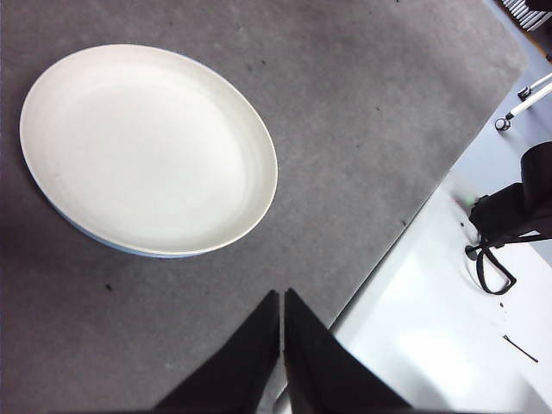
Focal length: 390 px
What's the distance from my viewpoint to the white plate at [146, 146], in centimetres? That's 34.4 centimetres.
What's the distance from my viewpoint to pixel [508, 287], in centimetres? That's 49.4 centimetres.
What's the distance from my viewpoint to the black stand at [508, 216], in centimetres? That's 47.3 centimetres.
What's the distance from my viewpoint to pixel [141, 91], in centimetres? That's 36.2 centimetres.
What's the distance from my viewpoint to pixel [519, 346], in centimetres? That's 46.2 centimetres.
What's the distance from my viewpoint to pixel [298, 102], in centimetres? That's 45.6 centimetres.
